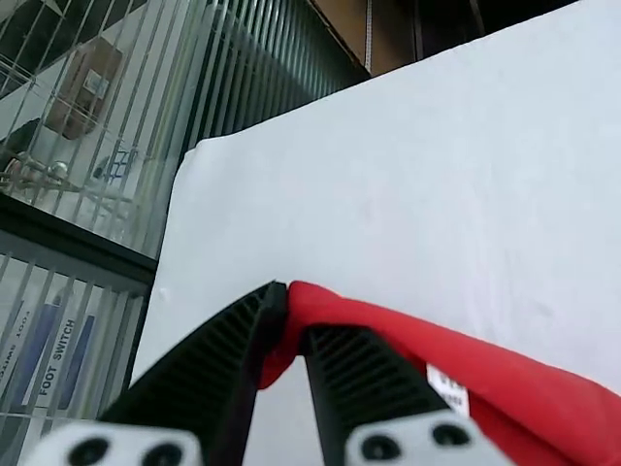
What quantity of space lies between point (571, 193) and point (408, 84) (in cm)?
17.7

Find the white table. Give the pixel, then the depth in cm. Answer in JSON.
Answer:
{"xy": [436, 175], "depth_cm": 37.2}

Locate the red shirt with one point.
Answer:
[467, 375]

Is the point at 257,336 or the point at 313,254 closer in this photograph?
the point at 257,336

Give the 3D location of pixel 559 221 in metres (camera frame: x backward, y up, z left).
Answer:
(-0.313, 0.004, -0.183)

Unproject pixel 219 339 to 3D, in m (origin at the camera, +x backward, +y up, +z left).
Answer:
(-0.104, -0.026, 0.019)

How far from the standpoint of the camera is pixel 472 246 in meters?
0.338

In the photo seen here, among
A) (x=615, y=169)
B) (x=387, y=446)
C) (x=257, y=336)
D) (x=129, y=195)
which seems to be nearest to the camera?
(x=387, y=446)

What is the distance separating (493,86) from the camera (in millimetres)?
377

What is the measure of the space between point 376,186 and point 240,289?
0.161m

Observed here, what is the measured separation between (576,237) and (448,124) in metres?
0.138

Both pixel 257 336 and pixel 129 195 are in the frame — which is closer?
pixel 257 336

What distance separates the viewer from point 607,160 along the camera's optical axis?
1.025 ft

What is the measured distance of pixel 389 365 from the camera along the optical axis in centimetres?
9.6

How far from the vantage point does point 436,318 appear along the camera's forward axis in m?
0.332

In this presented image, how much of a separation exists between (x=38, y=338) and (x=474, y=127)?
19.63 inches

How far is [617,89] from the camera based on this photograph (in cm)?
32.7

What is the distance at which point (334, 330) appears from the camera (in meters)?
0.112

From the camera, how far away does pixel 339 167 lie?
42.4 cm
